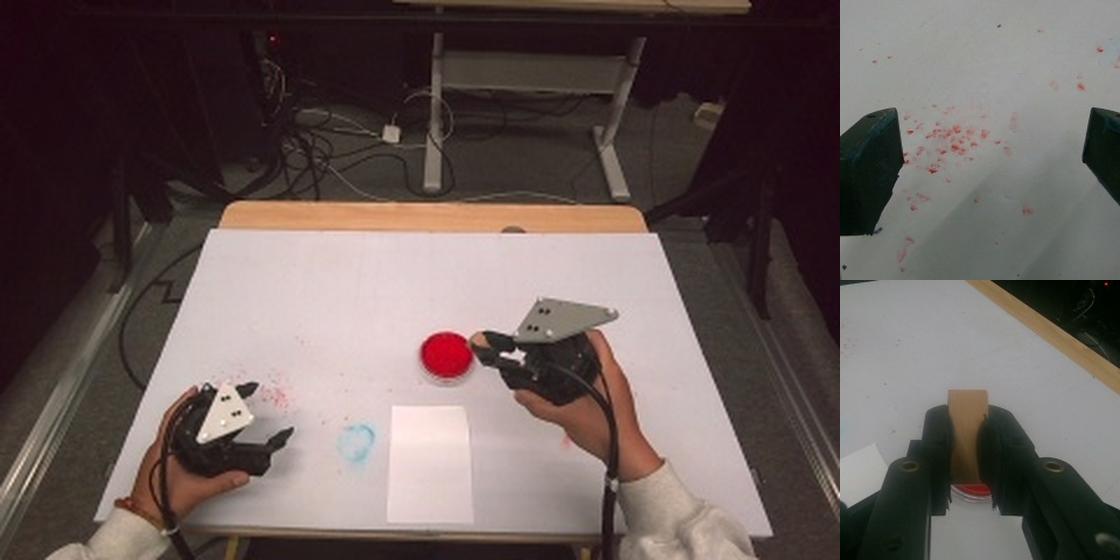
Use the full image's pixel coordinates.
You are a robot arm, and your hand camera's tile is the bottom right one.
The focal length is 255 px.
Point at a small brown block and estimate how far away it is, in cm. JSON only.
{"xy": [967, 422], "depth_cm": 9.9}
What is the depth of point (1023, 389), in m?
0.351
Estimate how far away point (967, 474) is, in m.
0.095
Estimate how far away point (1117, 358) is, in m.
1.573
